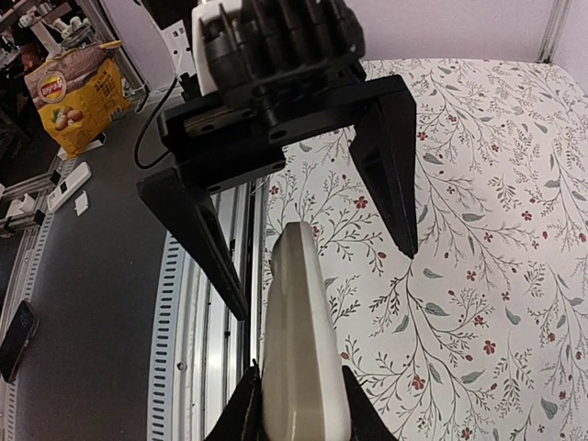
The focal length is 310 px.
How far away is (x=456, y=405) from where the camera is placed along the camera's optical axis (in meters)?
0.276

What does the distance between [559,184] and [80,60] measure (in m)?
0.875

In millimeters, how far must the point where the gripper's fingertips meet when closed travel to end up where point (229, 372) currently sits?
296

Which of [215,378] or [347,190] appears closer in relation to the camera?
[215,378]

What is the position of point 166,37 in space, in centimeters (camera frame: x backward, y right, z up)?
(-35.8, -17.7, 25.0)

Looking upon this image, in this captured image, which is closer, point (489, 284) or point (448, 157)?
point (489, 284)

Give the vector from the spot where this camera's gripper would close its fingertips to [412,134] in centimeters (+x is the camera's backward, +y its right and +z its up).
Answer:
(-4.6, 5.4, 9.2)

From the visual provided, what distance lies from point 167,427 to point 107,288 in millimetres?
239

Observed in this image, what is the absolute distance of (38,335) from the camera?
412mm

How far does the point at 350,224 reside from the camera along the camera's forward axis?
0.414m

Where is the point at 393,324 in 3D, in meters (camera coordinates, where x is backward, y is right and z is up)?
(-0.339, 0.114, -0.123)

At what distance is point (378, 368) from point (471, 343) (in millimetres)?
115

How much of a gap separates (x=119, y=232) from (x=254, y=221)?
250 mm

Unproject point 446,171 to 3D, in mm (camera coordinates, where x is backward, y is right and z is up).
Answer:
(-426, 224, 70)

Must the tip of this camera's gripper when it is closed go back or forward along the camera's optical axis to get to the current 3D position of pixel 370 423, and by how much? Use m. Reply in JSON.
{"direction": "back", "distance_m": 0.033}

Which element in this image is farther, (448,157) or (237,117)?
(448,157)

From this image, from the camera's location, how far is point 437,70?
1.789ft

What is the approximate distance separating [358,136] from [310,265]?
9.2 cm

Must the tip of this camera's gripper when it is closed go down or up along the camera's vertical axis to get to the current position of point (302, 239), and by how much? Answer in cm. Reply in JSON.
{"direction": "up", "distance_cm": 4.3}

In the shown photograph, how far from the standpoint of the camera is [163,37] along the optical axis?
358 millimetres

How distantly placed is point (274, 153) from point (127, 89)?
680mm

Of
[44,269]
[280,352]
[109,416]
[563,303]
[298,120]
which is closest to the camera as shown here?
[280,352]

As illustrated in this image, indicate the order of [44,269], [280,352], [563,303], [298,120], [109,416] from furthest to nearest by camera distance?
1. [44,269]
2. [109,416]
3. [563,303]
4. [298,120]
5. [280,352]

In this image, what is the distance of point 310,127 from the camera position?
0.146m

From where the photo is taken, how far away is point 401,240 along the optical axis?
16.1 centimetres

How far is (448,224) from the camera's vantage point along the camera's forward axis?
386 millimetres

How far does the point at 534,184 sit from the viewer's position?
38.6 cm
